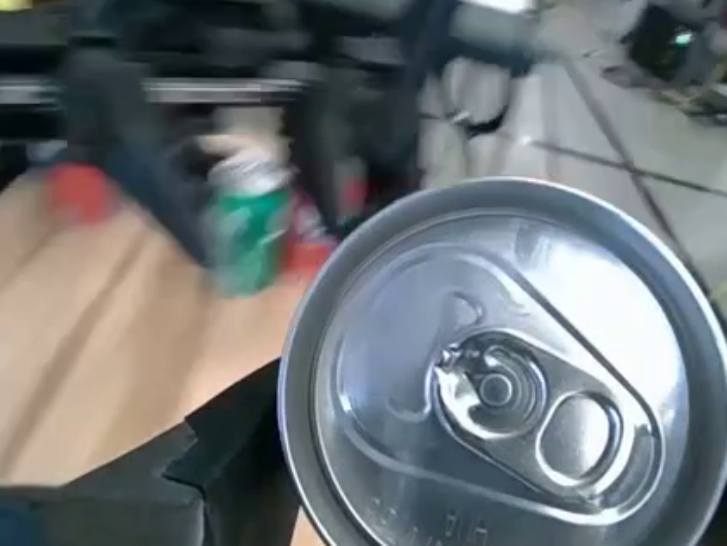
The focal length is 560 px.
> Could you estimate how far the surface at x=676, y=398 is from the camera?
0.074 m.
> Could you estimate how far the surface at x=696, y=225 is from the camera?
2.835 m.
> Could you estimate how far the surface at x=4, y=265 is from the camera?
0.501 m.
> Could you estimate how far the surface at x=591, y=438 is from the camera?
0.075 m.
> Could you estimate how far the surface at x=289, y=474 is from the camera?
0.083 m.
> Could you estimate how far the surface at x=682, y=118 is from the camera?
3.956 m.
